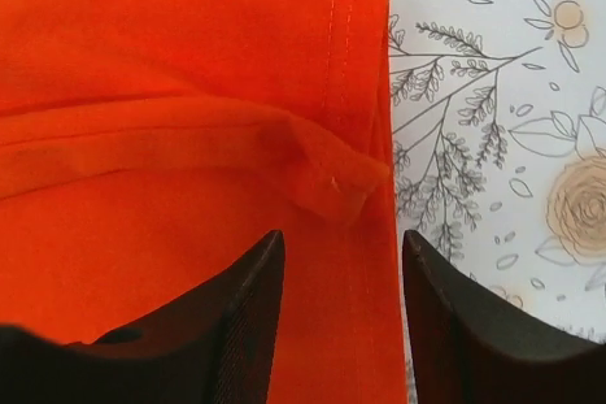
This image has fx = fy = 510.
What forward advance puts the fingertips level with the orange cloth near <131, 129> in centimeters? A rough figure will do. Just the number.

3

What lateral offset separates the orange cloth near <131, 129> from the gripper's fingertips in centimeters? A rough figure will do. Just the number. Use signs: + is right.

-6

